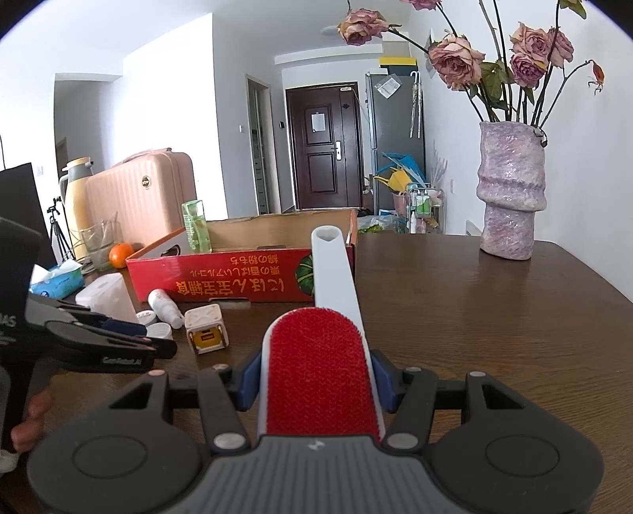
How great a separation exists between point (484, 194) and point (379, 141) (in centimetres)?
265.6

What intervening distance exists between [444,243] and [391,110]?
266.0 cm

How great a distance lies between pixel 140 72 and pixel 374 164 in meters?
3.00

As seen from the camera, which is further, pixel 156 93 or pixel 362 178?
pixel 362 178

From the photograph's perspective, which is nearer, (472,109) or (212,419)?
(212,419)

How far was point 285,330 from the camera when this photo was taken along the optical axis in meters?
0.14

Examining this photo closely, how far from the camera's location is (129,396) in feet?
0.23

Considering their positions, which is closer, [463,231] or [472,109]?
[472,109]

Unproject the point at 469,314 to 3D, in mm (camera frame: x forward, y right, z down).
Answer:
(306, 175, 34)

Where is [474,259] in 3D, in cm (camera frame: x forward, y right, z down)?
(45.4, 27.0, -4.4)

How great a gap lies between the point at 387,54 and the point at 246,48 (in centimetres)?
177.8

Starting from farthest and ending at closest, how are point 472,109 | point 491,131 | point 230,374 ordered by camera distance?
point 472,109
point 491,131
point 230,374

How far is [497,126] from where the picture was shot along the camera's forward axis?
1.196ft

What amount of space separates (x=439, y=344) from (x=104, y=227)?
74.2cm

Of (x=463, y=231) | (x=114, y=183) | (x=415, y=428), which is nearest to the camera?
(x=415, y=428)

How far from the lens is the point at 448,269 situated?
42.5 centimetres

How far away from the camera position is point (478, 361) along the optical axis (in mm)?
234

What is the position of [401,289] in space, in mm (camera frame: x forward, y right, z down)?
(377, 110, 5)

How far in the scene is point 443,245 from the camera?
0.53m

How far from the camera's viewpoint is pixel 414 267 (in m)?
0.44

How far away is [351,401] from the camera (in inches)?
4.22

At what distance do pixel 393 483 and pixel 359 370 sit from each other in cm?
7.6

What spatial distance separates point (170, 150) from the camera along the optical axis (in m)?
0.61
